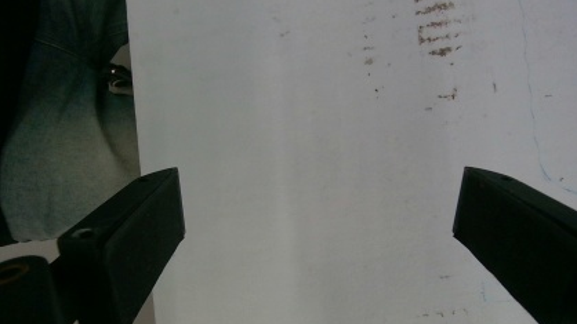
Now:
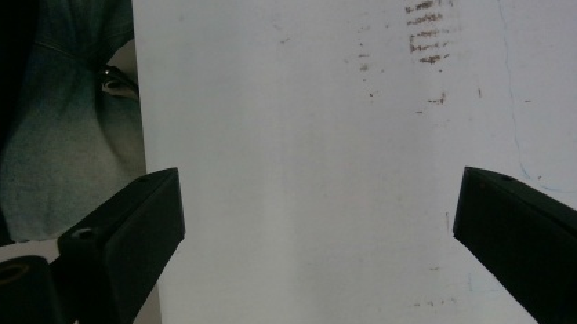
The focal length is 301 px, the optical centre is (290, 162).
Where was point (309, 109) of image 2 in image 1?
[311, 106]
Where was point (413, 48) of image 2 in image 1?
[422, 40]
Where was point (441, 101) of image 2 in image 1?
[452, 96]
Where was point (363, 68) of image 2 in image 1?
[368, 61]
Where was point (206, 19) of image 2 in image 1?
[202, 12]
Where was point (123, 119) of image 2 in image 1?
[123, 117]
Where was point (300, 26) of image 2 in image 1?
[300, 18]
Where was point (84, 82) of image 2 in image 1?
[86, 80]
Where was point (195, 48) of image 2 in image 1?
[191, 43]
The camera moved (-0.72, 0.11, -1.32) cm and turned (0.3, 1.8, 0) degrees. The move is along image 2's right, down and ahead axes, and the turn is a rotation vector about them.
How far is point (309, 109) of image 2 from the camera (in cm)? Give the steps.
In image 1: (311, 106)
Lens distortion: small
With the camera's turn undone = (311, 106) rotated by (-0.3, -1.8, 0) degrees = (301, 108)
Shift in x = 301 - 309 = -8 px, too small to triangulate
Depth by eye ≈ 24.3 cm
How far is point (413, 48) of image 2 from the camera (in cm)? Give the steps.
In image 1: (422, 40)
Lens distortion: small
With the camera's turn undone = (422, 40) rotated by (-0.3, -1.8, 0) degrees = (411, 43)
Shift in y = 43 - 48 = -5 px, too small to triangulate
Depth by eye ≈ 24.2 cm
